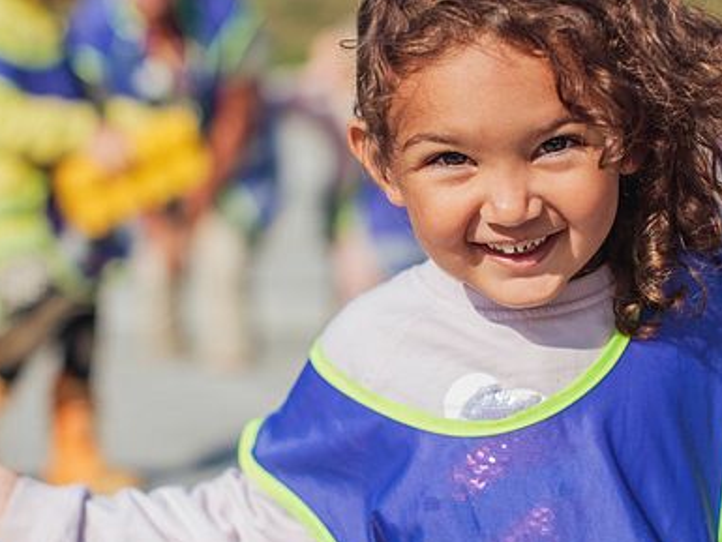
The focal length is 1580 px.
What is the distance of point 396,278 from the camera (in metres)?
1.83

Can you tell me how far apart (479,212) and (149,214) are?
196 inches

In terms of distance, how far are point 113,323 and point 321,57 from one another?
1781mm

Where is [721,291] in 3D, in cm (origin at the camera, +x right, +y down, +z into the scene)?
(41, 2, 180)

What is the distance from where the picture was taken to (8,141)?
4.15 m

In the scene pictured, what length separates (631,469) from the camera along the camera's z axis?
166 centimetres

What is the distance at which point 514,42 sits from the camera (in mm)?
1508

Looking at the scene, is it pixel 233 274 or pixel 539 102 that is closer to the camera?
pixel 539 102

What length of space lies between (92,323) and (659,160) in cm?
298

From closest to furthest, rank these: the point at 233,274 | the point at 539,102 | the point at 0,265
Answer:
the point at 539,102, the point at 0,265, the point at 233,274

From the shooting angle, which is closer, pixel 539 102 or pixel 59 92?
pixel 539 102

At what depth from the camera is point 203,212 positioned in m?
6.32

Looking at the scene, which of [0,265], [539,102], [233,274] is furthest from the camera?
[233,274]

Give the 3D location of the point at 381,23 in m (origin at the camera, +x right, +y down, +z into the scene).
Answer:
(0.02, -0.25, 1.60)

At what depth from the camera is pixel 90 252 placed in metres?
4.32

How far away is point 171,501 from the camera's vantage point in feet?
5.95

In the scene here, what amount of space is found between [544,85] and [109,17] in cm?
398

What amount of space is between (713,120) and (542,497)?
443 millimetres

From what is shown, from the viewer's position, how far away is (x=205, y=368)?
6.34 meters

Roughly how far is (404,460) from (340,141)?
4.05 m

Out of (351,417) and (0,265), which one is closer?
(351,417)

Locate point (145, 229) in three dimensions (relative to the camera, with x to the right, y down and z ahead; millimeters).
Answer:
(-911, -175, 6697)

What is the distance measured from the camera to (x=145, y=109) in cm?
536
